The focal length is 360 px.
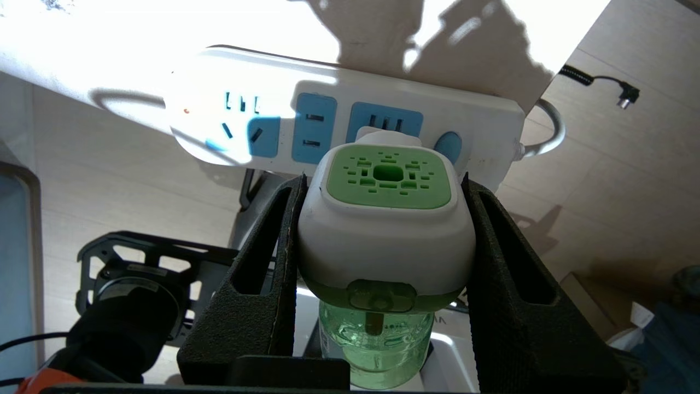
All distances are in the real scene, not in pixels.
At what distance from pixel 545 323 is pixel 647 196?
1360mm

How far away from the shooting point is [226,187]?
1.08 metres

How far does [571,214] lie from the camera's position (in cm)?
112.8

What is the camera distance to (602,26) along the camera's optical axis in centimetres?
84.2

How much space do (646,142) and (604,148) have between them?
0.397 feet

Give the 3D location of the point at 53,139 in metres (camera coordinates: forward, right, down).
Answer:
(0.987, -0.832, -0.174)

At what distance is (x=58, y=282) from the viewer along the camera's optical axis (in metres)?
1.25

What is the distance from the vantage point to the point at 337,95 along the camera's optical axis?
18.2 centimetres

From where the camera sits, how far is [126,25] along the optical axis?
6.79 inches

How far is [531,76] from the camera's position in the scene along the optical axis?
0.19 meters

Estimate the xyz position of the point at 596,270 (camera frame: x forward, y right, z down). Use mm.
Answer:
(1254, 873, 242)

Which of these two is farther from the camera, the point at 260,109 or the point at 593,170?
the point at 593,170

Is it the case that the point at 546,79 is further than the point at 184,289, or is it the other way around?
the point at 184,289

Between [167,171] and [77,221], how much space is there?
1.225ft

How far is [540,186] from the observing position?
3.508 feet

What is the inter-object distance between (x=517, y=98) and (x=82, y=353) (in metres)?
0.40

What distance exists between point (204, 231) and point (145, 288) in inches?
32.17

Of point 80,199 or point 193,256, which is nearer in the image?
point 193,256

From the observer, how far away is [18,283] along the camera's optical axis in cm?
115.4

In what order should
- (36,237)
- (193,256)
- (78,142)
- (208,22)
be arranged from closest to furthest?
(208,22) → (193,256) → (78,142) → (36,237)

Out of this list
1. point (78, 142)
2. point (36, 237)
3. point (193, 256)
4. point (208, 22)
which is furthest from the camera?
point (36, 237)

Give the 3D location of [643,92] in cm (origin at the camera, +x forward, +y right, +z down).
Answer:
(92.8, 77.3, -28.8)

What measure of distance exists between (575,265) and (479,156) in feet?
4.24
